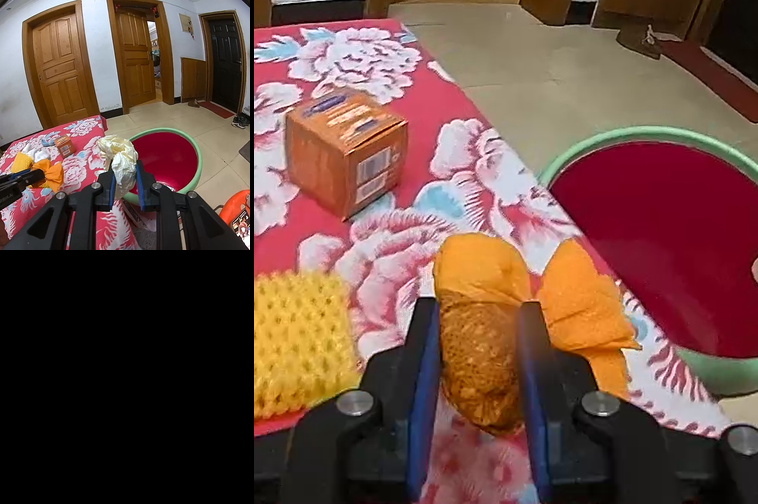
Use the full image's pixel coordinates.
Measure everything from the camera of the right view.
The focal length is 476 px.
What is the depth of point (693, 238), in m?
0.432
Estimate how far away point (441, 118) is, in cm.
32.3
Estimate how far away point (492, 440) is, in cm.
16.4
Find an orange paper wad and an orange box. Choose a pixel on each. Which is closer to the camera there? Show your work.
Orange paper wad: at (490, 323), depth ≈ 11.8 cm
Orange box: at (347, 153), depth ≈ 20.7 cm
Comparison: 11.8 < 20.7
Answer: orange paper wad
